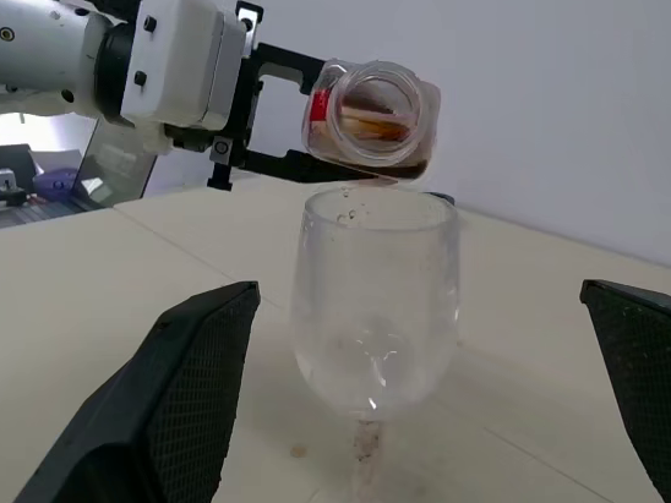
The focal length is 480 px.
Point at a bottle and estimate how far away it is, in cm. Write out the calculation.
Location: (371, 113)
Endpoints: (308, 100), (435, 132)
Size in the image = sqrt((435 - 308)^2 + (132 - 100)^2) = 131 px
Actual size ≈ 5.4 cm
Distance from the camera = focal length * actual size / size in the image = 480 * 5.4 / 131 = 19.8 cm
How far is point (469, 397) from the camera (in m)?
0.351
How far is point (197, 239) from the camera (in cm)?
60.0
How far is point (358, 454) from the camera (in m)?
0.208
